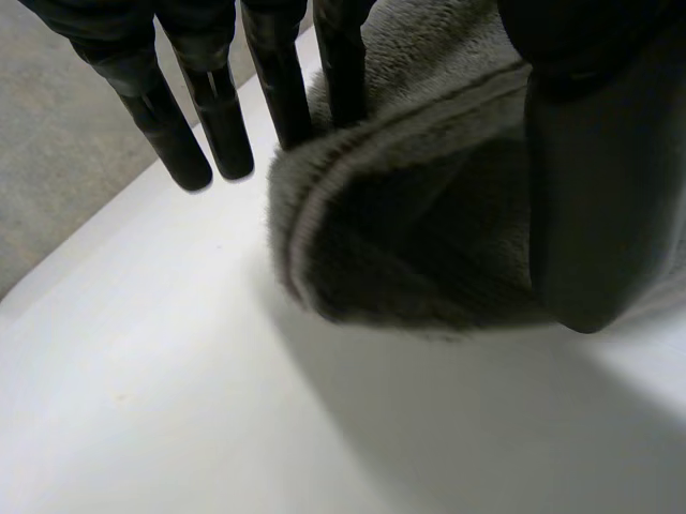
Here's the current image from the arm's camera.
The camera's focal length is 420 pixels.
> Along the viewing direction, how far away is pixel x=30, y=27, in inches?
19in
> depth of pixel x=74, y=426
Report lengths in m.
0.26m
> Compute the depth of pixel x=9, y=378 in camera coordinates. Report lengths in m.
0.37m
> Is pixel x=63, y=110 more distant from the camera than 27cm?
Yes
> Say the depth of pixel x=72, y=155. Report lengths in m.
0.56m
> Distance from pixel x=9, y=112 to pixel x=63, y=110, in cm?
6cm
